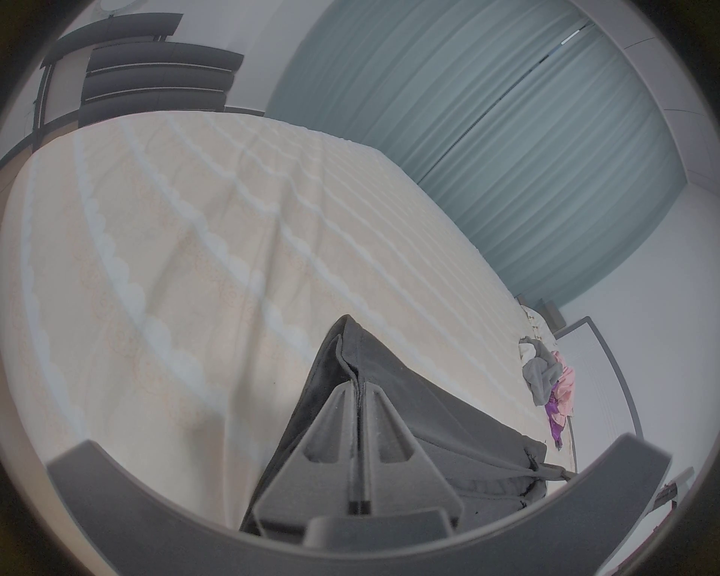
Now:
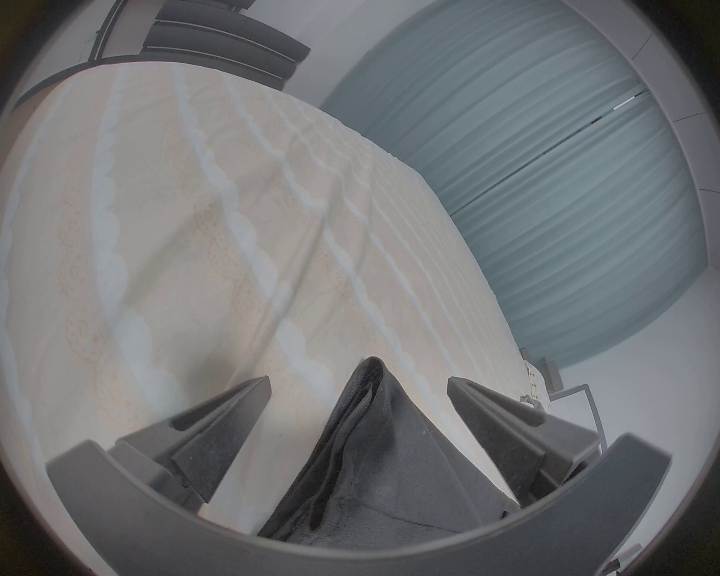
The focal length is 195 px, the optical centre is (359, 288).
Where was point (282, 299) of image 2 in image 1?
[255, 285]
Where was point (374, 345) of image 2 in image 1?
[341, 307]
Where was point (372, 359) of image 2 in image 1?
[342, 317]
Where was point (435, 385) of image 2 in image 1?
[410, 335]
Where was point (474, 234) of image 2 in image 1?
[448, 193]
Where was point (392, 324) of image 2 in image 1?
[356, 290]
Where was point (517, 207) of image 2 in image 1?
[481, 160]
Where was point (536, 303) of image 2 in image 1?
[520, 249]
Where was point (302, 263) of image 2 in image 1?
[266, 257]
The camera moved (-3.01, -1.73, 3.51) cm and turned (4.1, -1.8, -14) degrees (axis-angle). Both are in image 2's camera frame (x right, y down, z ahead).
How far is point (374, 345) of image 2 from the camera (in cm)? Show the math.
Match in image 1: (341, 307)
Lens distortion: small
With the camera's turn undone = (341, 307) rotated by (-4.1, 1.8, 14) degrees = (341, 317)
Parallax in x = 341 − 374 = -33 px
Pixels from centre = 341 − 359 = -18 px
Depth = (focal length × move right − pixels from centre × move ahead) / parallax = (195 × (-3.01) − (-18) × 3.51) / (-33) = (-586.95 − (-63.18)) / (-33) = -523.77 / (-33) = 15.9 cm
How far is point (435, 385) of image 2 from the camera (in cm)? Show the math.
Match in image 1: (410, 335)
Lens distortion: too large to triangulate
Depth ≈ 18.8 cm
